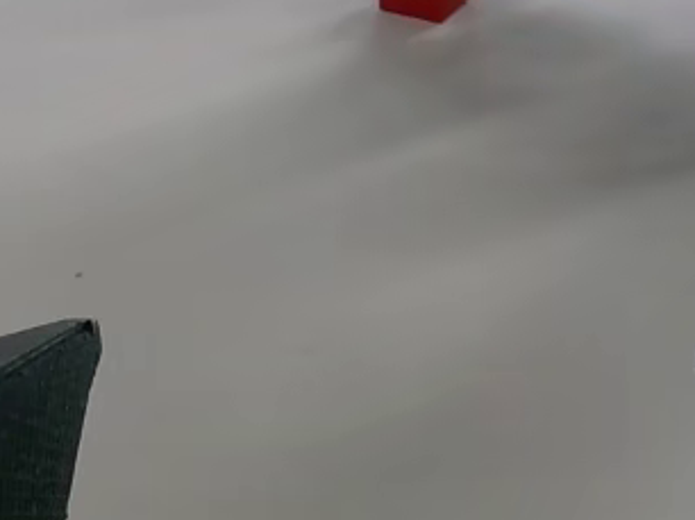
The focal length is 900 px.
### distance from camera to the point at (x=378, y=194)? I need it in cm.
around 29.5 cm

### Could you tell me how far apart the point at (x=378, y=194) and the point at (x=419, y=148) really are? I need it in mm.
around 31 mm

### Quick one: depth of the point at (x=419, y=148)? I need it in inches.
around 12.5 in

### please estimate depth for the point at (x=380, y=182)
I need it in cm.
around 30.1 cm

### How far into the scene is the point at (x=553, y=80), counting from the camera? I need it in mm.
around 351 mm

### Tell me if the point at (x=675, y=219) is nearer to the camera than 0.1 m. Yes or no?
no

